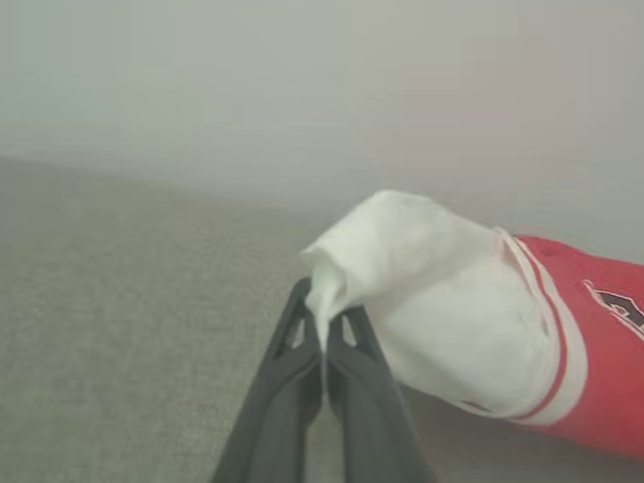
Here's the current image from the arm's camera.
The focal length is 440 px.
The distance from the camera to the surface at (341, 133) is 47cm.
The distance from the camera to the surface at (267, 170) is 50cm.
The distance from the camera to the surface at (85, 470) is 18cm.
The distance from the camera to the surface at (364, 129) is 47cm.
The distance from the camera to the surface at (78, 266) is 28cm.
The distance from the camera to the surface at (230, 399) is 22cm.
Along the camera's viewing axis, the surface at (632, 208) is 51cm out.
